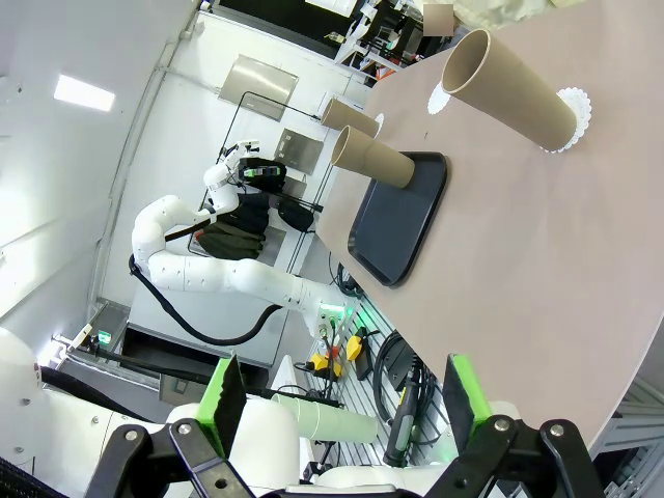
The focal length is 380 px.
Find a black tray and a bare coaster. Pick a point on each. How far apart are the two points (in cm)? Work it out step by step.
Black tray: at (400, 218), depth ~ 74.2 cm
Bare coaster: at (438, 102), depth ~ 73.5 cm
Difference in the image plane ~ 26.9 cm
Depth difference = 74.2 - 73.5 = 0.7 cm
Distance = sqrt(difference in the image plane**2 + depth difference**2) = sqrt(26.9**2 + 0.7**2) = 26.9 cm
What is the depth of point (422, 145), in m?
0.747
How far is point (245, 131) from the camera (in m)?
4.230
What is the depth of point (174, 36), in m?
3.605
